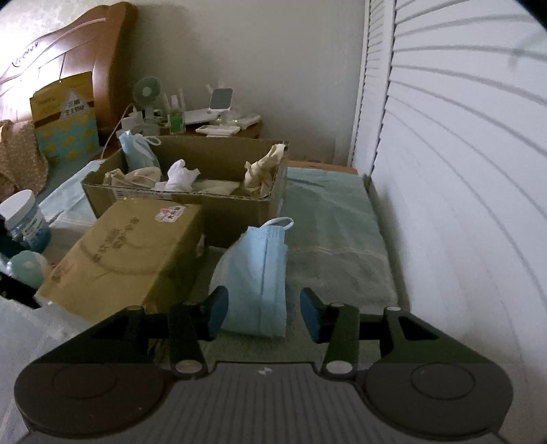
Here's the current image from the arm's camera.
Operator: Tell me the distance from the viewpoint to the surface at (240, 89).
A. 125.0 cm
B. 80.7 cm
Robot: B. 80.7 cm
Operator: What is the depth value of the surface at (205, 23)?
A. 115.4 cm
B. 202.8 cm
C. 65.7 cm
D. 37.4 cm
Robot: C. 65.7 cm
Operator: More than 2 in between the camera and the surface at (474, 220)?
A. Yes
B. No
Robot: A. Yes
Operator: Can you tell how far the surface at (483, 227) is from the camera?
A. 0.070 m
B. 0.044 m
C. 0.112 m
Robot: C. 0.112 m
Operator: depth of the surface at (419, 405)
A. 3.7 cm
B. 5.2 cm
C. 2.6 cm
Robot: A. 3.7 cm
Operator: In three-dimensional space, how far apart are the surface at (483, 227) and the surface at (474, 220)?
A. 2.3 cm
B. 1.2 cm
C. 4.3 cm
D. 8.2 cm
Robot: B. 1.2 cm
